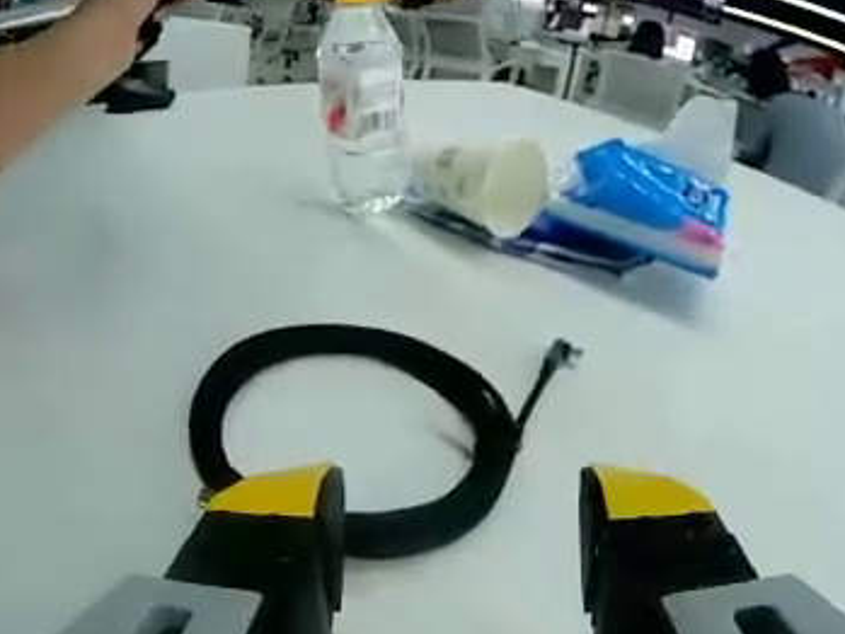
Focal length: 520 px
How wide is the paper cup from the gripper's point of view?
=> 0.058 meters wide.
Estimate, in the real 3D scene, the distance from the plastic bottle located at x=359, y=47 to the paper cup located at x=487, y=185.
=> approx 0.128 meters
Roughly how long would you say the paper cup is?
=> around 0.096 meters
